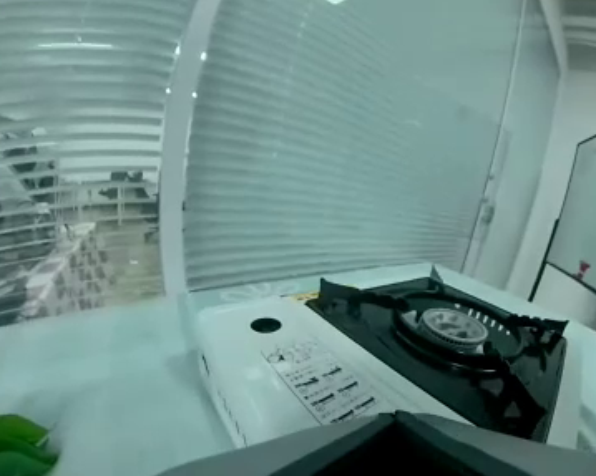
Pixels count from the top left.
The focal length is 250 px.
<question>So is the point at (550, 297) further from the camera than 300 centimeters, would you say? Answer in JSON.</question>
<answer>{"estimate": false}</answer>
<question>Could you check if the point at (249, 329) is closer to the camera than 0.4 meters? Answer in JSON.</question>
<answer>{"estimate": true}</answer>
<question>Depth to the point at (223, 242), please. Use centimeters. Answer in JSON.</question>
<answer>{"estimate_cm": 46.6}</answer>
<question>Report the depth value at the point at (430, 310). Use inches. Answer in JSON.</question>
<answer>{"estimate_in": 8.8}</answer>
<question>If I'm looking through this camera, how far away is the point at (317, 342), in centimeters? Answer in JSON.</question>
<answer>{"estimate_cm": 16.7}</answer>
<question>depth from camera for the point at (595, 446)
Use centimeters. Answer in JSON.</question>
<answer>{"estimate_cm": 7.4}</answer>
